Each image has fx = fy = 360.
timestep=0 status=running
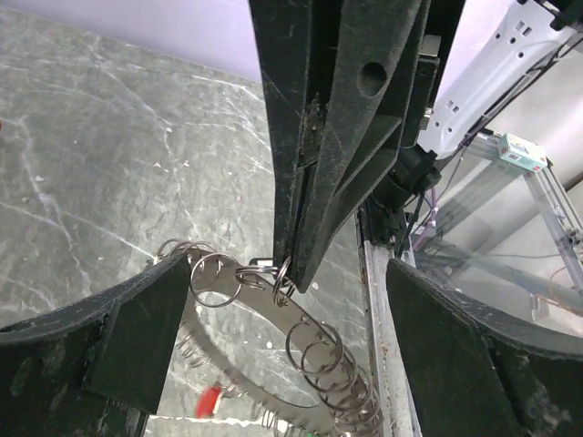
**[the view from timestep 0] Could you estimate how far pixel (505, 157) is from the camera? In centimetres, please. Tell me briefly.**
Depth: 84.8 centimeters.

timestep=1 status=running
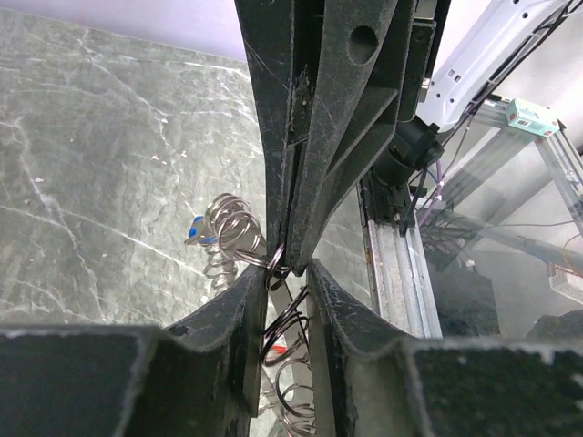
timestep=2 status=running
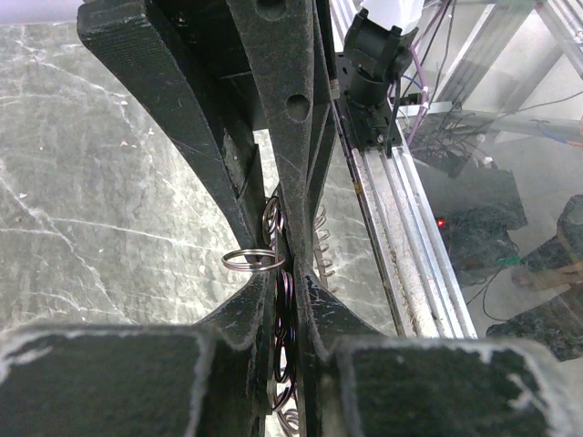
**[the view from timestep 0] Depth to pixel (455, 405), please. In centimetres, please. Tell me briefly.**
Looks like 8.7 centimeters.

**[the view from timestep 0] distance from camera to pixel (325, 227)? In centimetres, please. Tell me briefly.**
Around 13.4 centimeters.

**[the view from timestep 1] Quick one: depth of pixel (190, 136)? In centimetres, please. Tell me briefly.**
I'd estimate 55.9 centimeters.

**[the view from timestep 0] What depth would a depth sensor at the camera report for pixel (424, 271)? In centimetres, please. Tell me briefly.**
Roughly 60.1 centimeters from the viewpoint.

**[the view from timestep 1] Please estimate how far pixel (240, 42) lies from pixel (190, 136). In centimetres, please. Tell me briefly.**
I get 27.3 centimeters.

